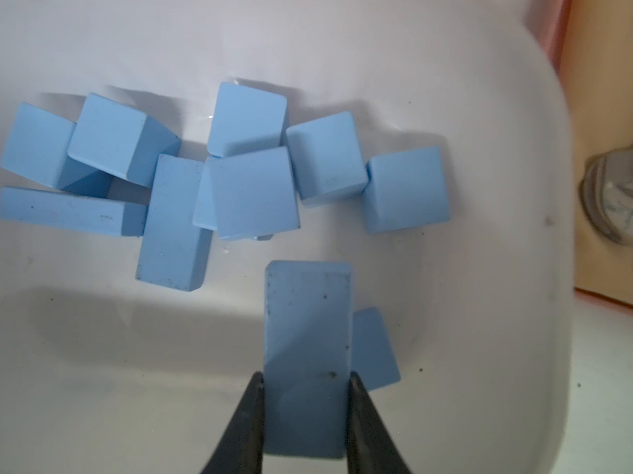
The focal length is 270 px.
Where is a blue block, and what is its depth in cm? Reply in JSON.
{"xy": [308, 288], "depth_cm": 8.4}
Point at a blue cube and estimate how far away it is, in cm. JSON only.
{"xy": [406, 200], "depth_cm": 11.2}
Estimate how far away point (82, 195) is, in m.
0.134
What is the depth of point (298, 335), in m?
0.085
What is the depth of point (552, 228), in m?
0.077
